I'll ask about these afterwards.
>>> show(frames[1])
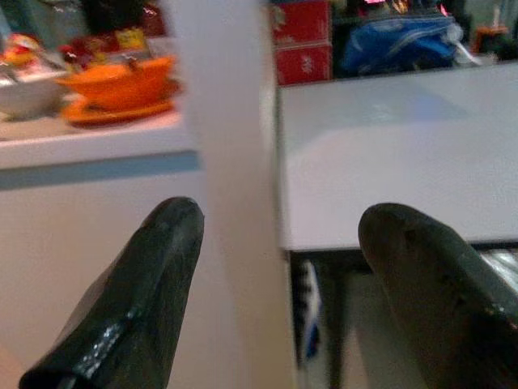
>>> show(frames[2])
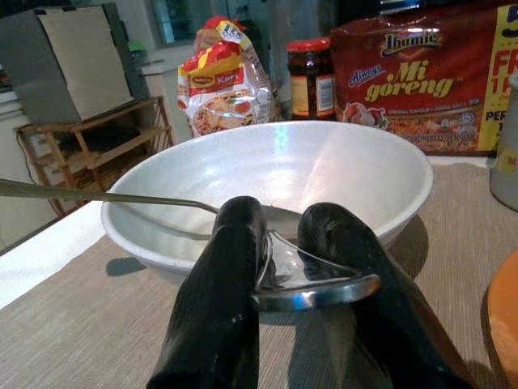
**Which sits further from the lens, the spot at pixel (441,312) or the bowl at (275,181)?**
the bowl at (275,181)

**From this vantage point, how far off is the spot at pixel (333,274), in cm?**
6.6 centimeters

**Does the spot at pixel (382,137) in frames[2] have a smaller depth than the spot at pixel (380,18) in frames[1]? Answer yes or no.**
yes

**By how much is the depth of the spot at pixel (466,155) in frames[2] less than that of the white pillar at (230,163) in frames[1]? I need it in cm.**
9.2 centimeters

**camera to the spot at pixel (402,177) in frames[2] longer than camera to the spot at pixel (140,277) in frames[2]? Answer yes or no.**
no

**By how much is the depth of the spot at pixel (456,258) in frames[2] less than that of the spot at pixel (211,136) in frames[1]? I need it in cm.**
18.9 centimeters

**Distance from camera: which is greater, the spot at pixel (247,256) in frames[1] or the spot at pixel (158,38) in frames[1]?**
the spot at pixel (158,38) in frames[1]

